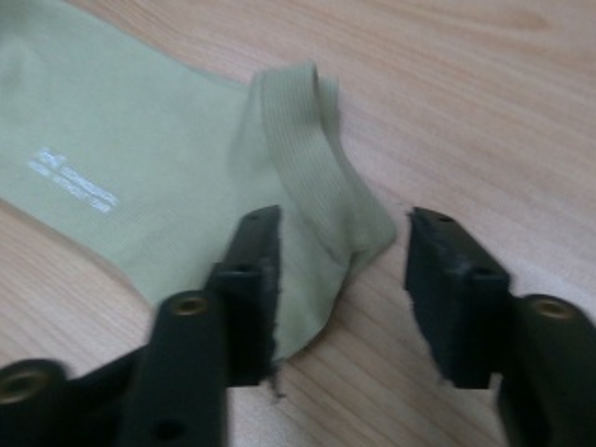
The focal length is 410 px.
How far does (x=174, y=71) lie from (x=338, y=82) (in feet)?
0.22

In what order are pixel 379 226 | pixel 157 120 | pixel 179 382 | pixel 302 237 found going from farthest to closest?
pixel 157 120, pixel 379 226, pixel 302 237, pixel 179 382

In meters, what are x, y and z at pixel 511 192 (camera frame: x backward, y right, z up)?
(-0.142, 0.076, 0.011)

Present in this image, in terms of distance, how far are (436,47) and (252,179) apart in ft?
0.32

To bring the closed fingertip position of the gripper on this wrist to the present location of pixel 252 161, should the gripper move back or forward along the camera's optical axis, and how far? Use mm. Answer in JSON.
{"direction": "forward", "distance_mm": 19}

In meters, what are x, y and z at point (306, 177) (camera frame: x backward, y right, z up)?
(-0.119, 0.002, 0.013)

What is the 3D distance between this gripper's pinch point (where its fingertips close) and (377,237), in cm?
2.7

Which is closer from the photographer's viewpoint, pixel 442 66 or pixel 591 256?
pixel 591 256

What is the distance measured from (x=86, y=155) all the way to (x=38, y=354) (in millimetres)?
73

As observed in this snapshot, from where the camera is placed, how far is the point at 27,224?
0.15 m

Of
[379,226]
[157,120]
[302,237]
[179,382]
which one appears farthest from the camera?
[157,120]

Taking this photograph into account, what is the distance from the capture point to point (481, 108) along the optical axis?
0.501 ft

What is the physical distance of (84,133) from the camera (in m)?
0.16

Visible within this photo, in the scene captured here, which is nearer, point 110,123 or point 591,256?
point 591,256

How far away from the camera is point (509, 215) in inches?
5.49

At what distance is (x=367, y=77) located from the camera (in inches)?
6.32

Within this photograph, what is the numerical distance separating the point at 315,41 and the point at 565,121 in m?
0.10

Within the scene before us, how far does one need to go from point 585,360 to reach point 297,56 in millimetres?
146

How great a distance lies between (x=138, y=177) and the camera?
15.1cm

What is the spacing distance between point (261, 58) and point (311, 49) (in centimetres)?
2.1

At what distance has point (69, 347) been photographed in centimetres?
13.6

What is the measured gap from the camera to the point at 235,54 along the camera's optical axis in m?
0.17

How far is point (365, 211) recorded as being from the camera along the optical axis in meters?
0.14

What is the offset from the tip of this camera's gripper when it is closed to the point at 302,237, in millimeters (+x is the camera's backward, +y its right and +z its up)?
(-4, -9, 2)

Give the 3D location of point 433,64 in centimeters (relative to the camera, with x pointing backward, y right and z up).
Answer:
(-16.0, 5.4, 6.4)

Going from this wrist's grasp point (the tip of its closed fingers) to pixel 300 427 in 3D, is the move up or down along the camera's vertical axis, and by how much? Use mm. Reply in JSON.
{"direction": "down", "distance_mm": 56}

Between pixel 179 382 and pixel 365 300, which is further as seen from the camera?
pixel 365 300
